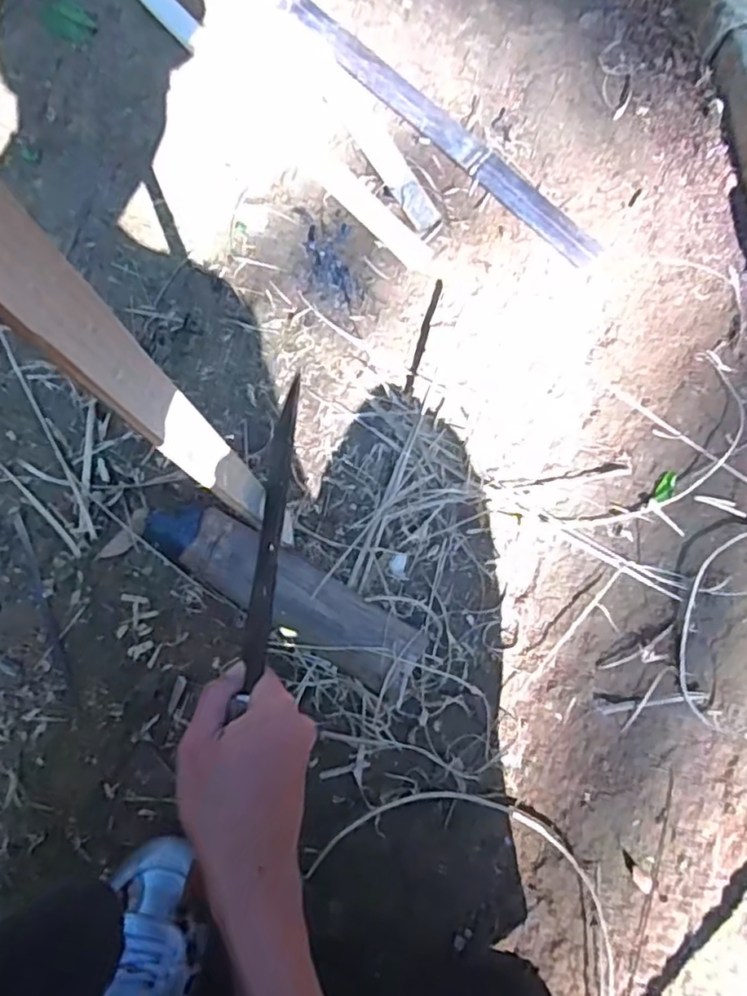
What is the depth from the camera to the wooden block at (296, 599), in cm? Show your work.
Opposite edges: (152, 510), (412, 670)
Actual span parallel to the image plane: about 27.0 cm
Span in pixels = sqrt((412 - 152)^2 + (670 - 510)^2) = 305 px
Focal length: about 650 px
Distance = focal length * actual span / span in pixels = 650 * 27.0 / 305 = 57.5 cm
